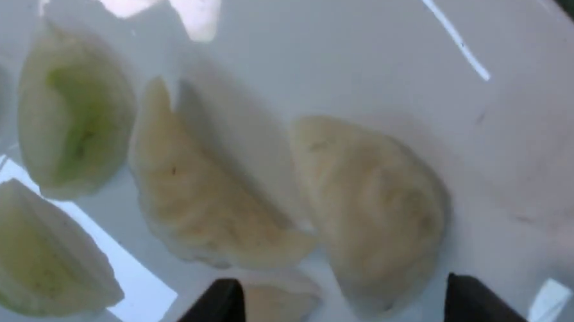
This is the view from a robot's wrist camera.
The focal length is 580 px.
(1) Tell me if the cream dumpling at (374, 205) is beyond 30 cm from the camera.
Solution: no
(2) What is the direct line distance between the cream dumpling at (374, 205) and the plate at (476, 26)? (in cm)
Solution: 4.7 cm
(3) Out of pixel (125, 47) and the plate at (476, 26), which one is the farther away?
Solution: pixel (125, 47)
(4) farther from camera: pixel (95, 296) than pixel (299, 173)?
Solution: yes
